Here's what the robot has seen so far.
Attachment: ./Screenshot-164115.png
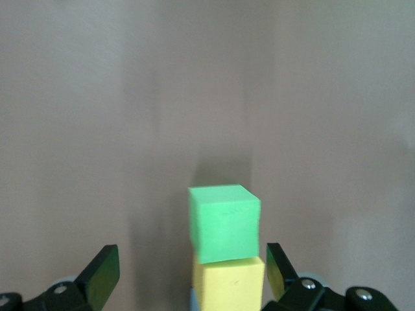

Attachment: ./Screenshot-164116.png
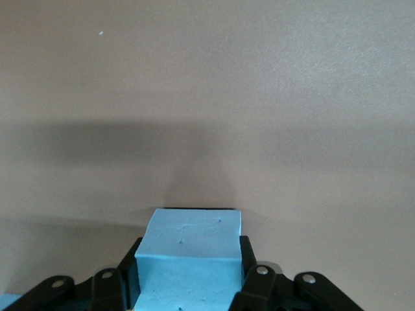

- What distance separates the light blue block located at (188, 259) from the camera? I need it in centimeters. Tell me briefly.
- I'd estimate 12.3 centimetres.
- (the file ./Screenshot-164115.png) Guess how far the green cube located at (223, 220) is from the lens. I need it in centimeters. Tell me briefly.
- Roughly 23.0 centimetres from the viewpoint.
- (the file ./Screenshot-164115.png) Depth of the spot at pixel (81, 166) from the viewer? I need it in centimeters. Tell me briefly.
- 25.7 centimetres from the camera.
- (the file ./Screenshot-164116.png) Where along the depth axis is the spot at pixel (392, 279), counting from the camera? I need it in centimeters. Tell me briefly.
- 19.4 centimetres.
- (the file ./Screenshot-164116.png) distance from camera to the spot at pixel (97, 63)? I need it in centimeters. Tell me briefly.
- The camera is 17.1 centimetres from the spot at pixel (97, 63).
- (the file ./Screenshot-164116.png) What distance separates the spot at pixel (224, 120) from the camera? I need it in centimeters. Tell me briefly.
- Close to 17.4 centimetres.
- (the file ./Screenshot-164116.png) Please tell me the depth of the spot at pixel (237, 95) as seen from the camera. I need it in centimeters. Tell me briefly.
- About 17.0 centimetres from the camera.
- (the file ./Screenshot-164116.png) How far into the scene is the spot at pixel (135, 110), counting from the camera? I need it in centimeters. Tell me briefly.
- 17.6 centimetres, roughly.
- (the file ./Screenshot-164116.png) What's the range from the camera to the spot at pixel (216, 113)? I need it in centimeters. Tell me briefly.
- Its depth is about 17.3 centimetres.
